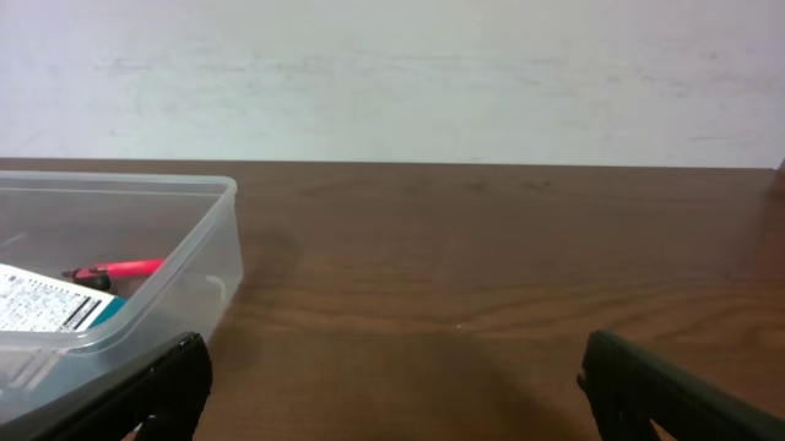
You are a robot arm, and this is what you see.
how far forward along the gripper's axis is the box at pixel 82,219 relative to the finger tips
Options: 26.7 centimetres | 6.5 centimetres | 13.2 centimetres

26.7 centimetres

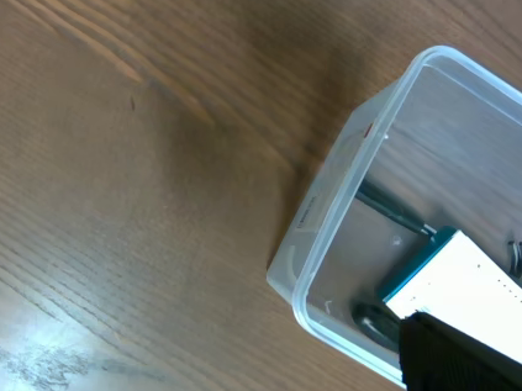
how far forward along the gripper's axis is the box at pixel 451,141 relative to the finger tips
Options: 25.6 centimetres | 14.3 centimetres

25.6 centimetres

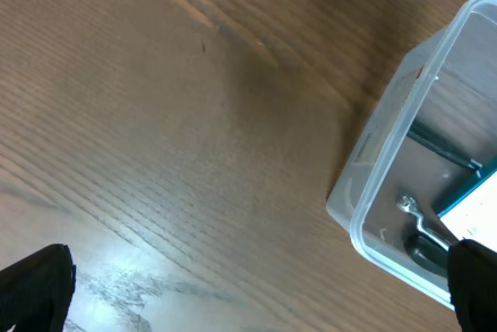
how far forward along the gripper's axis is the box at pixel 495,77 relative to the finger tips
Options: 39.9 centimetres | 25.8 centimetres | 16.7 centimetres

25.8 centimetres

